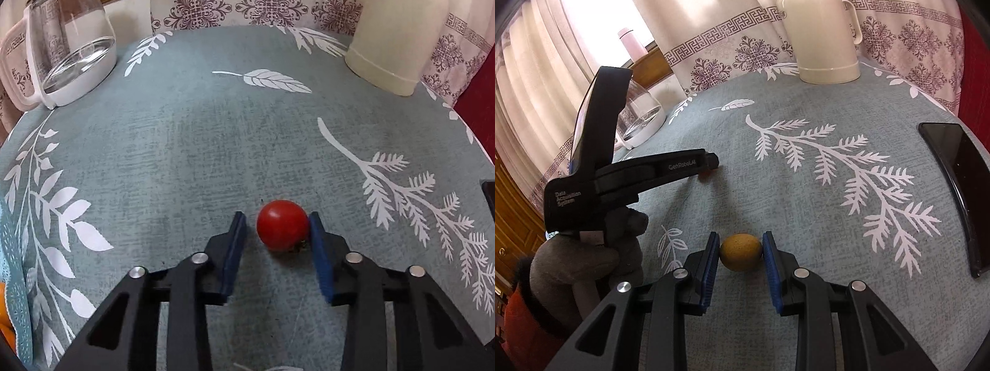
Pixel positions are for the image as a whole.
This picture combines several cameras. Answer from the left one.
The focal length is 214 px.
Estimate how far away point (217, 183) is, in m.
0.140
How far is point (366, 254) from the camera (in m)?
0.120
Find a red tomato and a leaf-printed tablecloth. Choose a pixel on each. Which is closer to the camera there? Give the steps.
Red tomato: pixel (283, 230), depth ≈ 10.7 cm
Leaf-printed tablecloth: pixel (194, 145), depth ≈ 15.6 cm
Comparison: 10.7 < 15.6
Closer: red tomato
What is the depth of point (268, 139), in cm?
16.8
